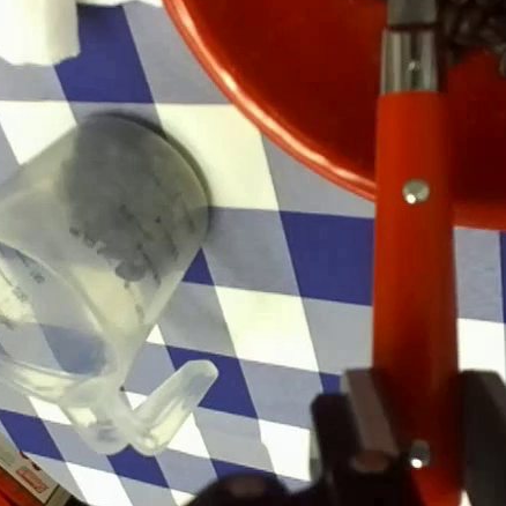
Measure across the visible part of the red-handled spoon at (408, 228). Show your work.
True size ≈ 1.5 cm
Edges: (376, 229), (453, 227)
Size in pixels = √((453 − 376)² + (229 − 227)²) = 77 px
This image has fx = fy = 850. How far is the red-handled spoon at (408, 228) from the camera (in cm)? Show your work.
Distance = focal length × true size / size in pixels = 850 × 1.5 / 77 = 16.6 cm
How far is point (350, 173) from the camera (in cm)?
22.0
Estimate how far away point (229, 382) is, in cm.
40.6
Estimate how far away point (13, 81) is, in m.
0.326
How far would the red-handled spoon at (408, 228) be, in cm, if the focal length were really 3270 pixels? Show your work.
Distance = focal length × true size / size in pixels = 3270 × 1.5 / 77 = 63.7 cm
